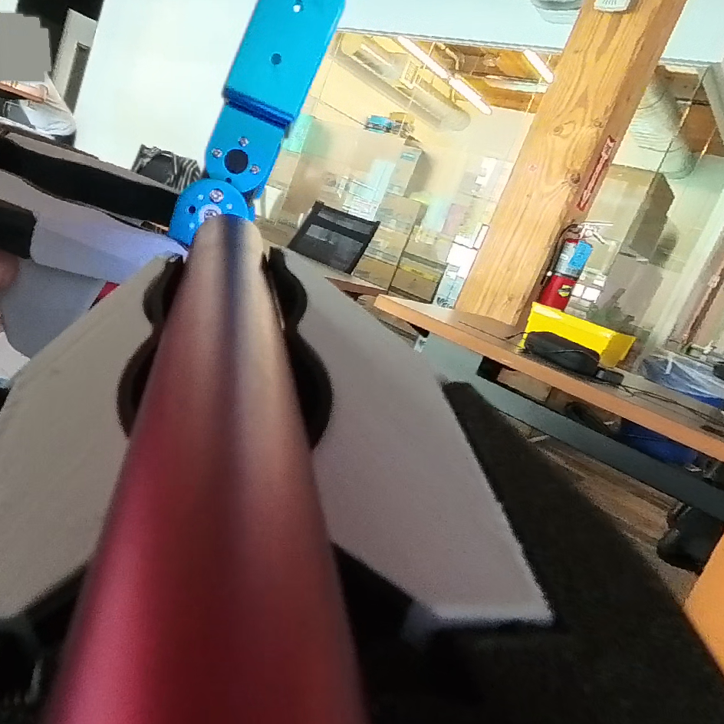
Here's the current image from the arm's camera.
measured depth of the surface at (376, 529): 7.5cm
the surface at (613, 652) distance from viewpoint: 6.8cm
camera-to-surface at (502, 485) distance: 8.4cm
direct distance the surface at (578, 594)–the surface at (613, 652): 0.6cm
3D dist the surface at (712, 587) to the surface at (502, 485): 53.6cm
